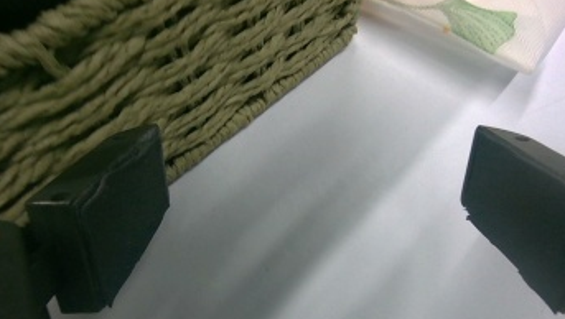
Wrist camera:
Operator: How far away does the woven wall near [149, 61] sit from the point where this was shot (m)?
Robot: approx. 0.092 meters
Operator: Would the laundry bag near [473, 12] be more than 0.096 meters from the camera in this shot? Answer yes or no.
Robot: yes
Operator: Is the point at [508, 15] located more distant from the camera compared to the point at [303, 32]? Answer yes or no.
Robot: yes
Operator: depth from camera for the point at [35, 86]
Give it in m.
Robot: approx. 0.076 meters
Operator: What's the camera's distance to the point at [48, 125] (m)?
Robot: approx. 0.082 meters
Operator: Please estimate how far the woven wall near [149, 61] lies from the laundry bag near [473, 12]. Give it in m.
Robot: approx. 0.141 meters
